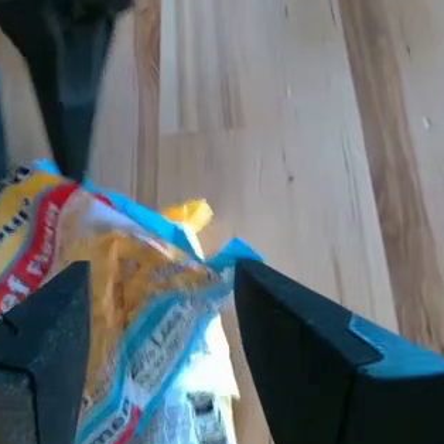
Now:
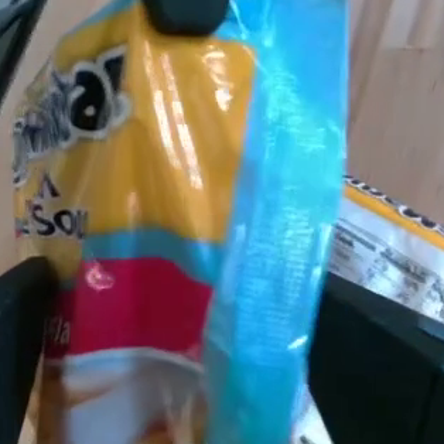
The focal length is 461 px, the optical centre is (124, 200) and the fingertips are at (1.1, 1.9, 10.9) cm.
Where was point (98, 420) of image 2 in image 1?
out of view
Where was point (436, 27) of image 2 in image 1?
[195, 116]
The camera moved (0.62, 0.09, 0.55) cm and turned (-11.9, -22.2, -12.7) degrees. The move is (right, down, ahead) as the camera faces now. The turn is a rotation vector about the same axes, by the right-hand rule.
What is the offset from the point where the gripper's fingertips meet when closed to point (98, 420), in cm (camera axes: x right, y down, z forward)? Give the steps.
Same point in image 1: out of view, so can't triangulate
Depth ≈ 8.9 cm
Right of the camera = (x - centre x) * depth / focal length = (98 - 124) * 8.9 / 461 = -0.5 cm
Down from the camera = (y - centre y) * depth / focal length = (420 - 200) * 8.9 / 461 = 4.2 cm
Offset = (right, down, depth) - fingertips = (-0.5, 4.2, 8.9) - (1.1, 1.9, 10.9) = (-1.6, 2.3, -2.0) cm
Would the fingertips close on that exact spot? maybe
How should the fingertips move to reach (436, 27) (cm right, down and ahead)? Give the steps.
Same point in image 1: (195, 116)
Lens distortion: small, but there's too little parallax to triangulate reliably
Depth ≈ 17.0 cm
Right of the camera ≈ 11.6 cm
Down from the camera ≈ -6.5 cm
Offset = (right, down, depth) - fingertips = (11.6, -6.5, 17.0) - (1.1, 1.9, 10.9) = (10.5, -8.4, 6.1) cm
Would the fingertips close on that exact spot? no
